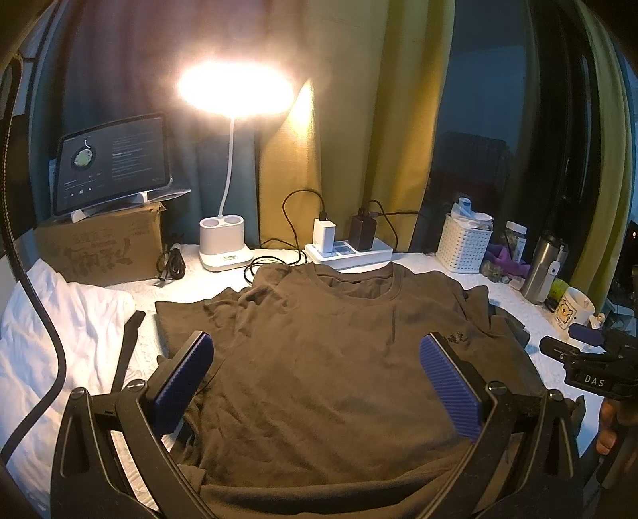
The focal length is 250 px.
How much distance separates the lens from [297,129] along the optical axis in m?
0.371

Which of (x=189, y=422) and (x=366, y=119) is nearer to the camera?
(x=189, y=422)

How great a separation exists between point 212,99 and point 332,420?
0.439m

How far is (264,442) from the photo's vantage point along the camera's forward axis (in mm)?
176

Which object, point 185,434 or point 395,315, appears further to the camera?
point 395,315

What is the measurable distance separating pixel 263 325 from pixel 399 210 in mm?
378

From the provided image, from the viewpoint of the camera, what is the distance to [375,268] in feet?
1.625

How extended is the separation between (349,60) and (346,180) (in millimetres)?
244

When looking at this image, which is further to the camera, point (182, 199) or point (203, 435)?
point (182, 199)

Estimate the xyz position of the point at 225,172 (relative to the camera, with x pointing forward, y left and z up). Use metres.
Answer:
(0.410, 0.171, 0.169)

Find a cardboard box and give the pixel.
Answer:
[104, 247]

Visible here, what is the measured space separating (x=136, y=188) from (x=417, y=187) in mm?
531

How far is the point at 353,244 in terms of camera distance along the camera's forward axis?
1.679 ft

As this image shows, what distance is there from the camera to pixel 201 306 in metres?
0.331

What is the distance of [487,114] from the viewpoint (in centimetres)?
47.1

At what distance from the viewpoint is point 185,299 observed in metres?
0.341

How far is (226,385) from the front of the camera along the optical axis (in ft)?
0.729

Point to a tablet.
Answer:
(114, 159)

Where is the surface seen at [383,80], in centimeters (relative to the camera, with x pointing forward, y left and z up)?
(36.8, -13.1, 35.9)
